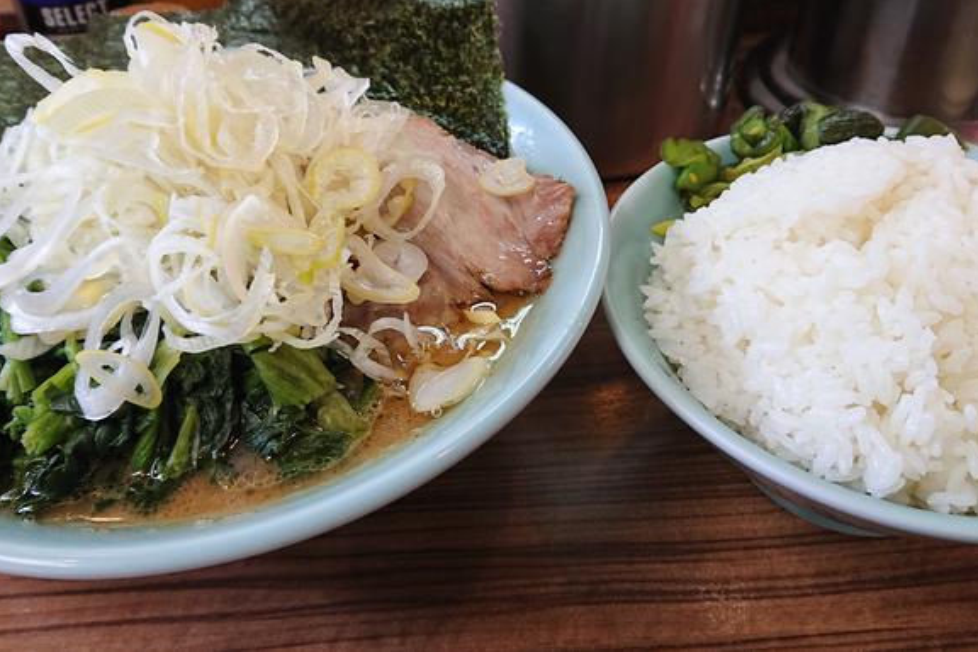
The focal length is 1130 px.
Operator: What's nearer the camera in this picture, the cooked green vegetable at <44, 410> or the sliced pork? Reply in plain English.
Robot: The nearer one is the cooked green vegetable.
